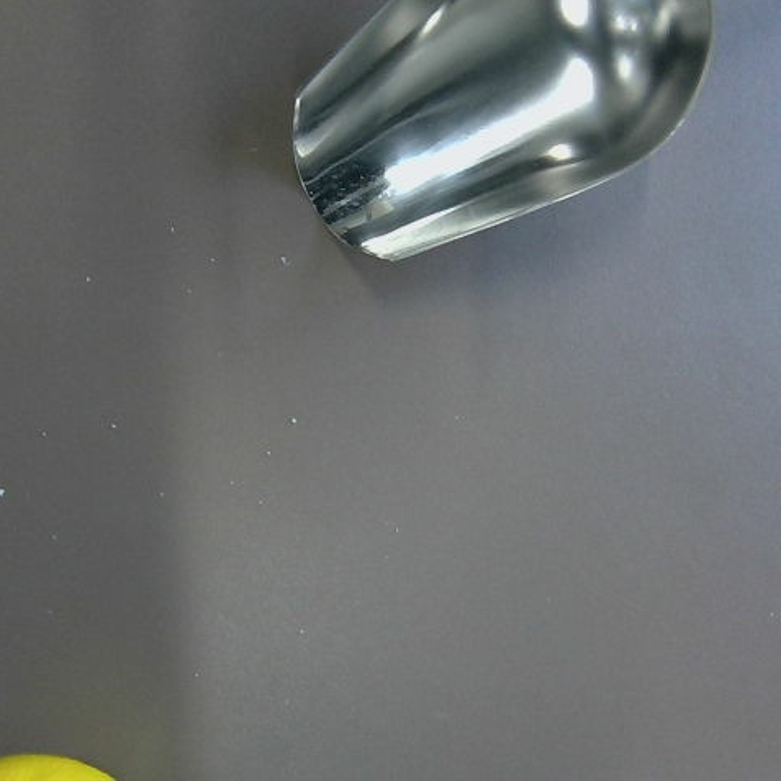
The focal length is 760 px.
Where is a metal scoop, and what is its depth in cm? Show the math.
Pixel: (469, 110)
Endpoints: (293, 127), (675, 127)
Size in pixels = 675 - 293 = 382 px
Real size ≈ 13.4 cm
Depth = focal length × real size / size in pixels = 760 × 13.4 / 382 = 26.7 cm
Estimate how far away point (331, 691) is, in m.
0.315
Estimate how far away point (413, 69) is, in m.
0.268
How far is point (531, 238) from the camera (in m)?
0.301
